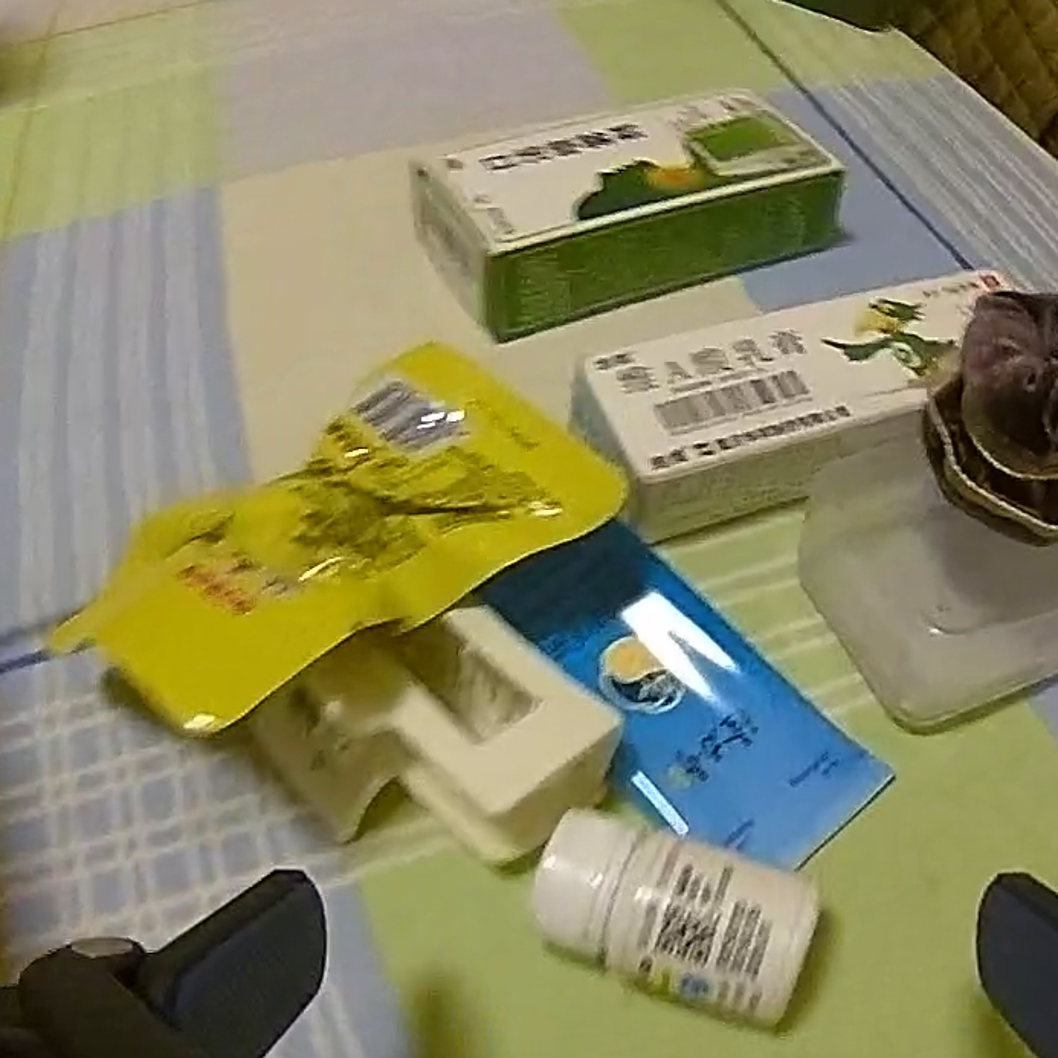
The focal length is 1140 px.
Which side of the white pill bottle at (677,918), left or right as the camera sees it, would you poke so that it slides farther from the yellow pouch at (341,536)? Left.
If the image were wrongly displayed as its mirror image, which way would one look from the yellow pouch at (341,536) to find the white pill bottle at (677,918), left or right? Left.
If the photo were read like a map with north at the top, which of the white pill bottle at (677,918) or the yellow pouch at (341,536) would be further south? The white pill bottle.
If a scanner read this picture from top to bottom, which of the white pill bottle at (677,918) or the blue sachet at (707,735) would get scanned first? The blue sachet.
